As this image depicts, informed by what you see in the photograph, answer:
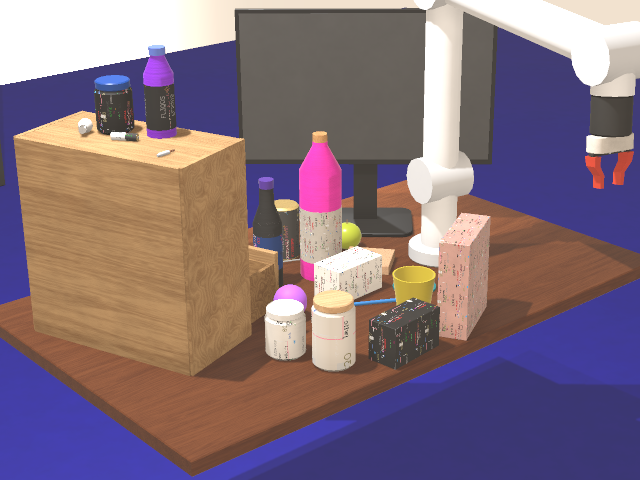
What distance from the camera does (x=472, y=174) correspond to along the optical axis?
2.616 metres

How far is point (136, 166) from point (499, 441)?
5.193 ft

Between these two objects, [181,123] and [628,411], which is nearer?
[628,411]

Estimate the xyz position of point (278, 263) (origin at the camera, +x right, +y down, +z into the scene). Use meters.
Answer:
(-0.086, 0.048, 2.540)

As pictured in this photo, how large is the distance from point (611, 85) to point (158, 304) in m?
0.873

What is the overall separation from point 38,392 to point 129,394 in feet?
4.985

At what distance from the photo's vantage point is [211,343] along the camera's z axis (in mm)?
2240

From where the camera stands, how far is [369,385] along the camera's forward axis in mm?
2174

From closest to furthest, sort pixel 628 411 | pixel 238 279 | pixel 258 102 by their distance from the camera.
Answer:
1. pixel 238 279
2. pixel 258 102
3. pixel 628 411

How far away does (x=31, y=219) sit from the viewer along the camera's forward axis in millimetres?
2283

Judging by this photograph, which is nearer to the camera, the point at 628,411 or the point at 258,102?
the point at 258,102

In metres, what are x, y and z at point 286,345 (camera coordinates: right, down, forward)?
(-0.061, 0.192, 2.240)

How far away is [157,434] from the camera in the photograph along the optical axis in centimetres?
202.2

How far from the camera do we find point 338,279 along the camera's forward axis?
2.451m

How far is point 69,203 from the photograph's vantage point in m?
2.218

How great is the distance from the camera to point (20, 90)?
21.940ft

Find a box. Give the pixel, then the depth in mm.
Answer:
(463, 275), 2278 mm

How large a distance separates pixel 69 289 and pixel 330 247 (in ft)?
1.844

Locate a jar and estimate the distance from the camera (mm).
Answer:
(333, 330), 2179 mm
